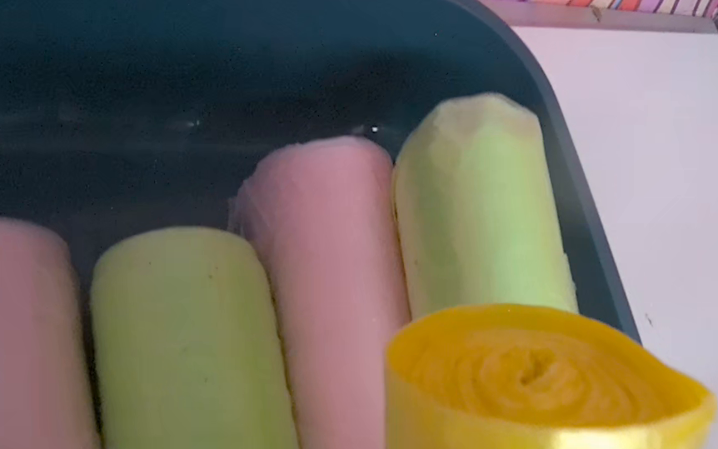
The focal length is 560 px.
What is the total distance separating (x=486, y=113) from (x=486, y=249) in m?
0.040

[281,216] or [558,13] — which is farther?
[558,13]

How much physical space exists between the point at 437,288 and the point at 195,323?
0.067 meters

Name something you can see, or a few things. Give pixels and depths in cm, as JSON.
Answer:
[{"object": "dark teal storage box", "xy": [32, 14], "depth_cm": 19.4}]

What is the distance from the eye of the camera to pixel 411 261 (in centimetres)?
17.6

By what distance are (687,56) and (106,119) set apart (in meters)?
0.378

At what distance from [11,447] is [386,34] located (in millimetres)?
168

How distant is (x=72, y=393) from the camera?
0.513 ft

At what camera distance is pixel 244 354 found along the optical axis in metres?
0.168

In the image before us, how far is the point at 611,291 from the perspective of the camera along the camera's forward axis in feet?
0.606

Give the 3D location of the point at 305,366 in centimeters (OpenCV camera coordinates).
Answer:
(-1.5, 4.3, 18.3)

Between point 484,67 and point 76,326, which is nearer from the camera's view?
point 76,326

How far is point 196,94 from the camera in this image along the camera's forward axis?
0.231 metres

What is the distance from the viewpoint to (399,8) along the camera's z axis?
218 millimetres

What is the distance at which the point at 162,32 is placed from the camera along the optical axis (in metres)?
0.207

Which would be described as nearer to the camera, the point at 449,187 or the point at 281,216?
the point at 449,187

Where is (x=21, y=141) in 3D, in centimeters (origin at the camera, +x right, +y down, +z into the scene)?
(-10.6, -2.4, 21.8)

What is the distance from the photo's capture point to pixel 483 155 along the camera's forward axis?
16.7 centimetres
